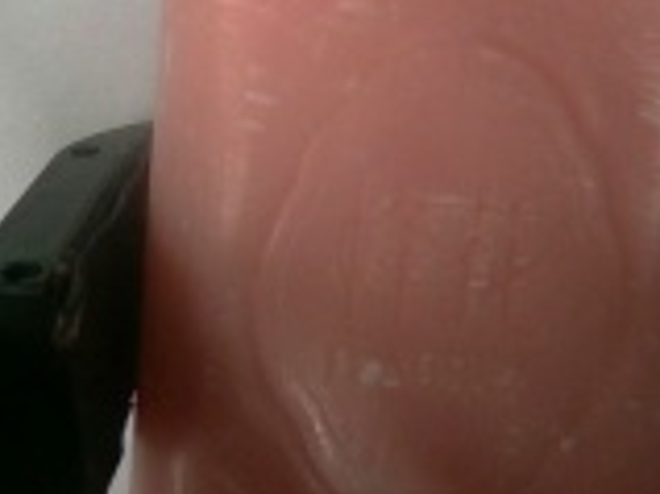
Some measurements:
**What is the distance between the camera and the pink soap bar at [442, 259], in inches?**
2.8 in.

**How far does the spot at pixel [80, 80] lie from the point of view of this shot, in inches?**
4.2 in.

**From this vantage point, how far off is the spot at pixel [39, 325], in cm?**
6.5 cm.

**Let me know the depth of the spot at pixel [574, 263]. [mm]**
71 mm.

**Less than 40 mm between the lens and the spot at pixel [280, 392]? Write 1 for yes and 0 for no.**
0

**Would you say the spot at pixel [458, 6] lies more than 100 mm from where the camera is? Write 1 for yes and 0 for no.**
0

